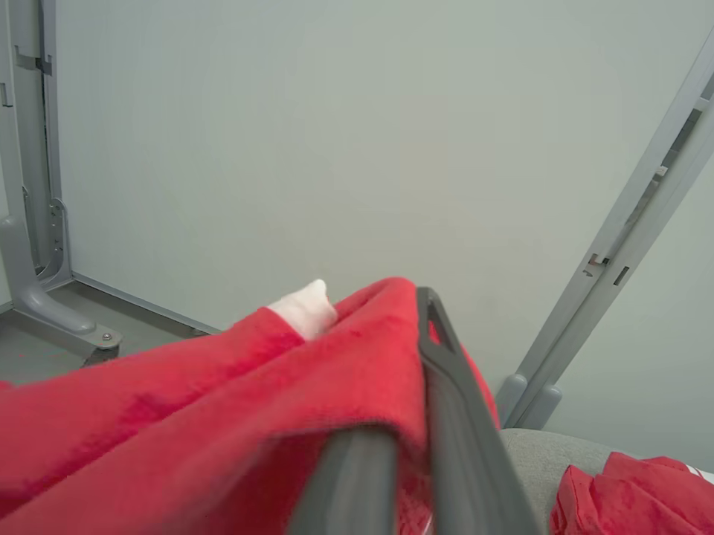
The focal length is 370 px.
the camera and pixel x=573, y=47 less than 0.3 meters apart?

no

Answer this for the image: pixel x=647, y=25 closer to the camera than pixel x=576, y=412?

yes

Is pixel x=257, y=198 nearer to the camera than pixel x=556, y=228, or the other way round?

pixel x=556, y=228

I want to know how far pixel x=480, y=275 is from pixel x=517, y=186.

0.15 meters

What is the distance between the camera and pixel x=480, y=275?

0.55 meters

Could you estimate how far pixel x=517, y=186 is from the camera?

0.49 meters

